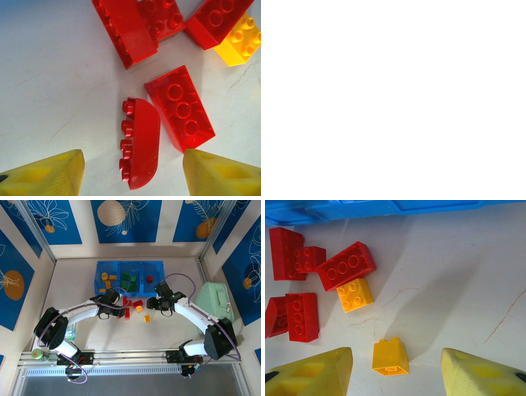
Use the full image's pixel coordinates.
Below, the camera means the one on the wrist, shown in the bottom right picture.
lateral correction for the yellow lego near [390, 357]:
0.006 metres to the left
